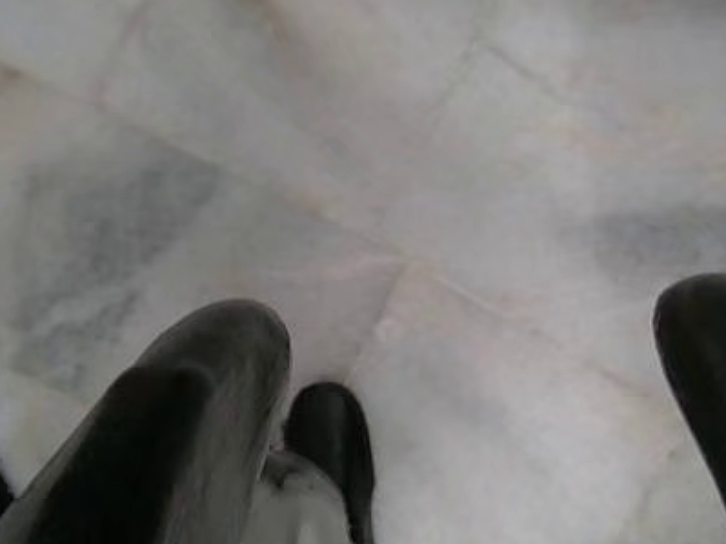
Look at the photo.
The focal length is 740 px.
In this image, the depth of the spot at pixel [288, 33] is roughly 0.656 metres.
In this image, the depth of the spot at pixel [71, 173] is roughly 0.687 metres.
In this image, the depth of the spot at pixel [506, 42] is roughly 0.629 metres.
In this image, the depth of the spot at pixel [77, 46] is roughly 0.686 metres.
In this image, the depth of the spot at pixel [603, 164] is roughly 0.623 metres.
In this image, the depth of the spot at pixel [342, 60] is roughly 0.650 metres.
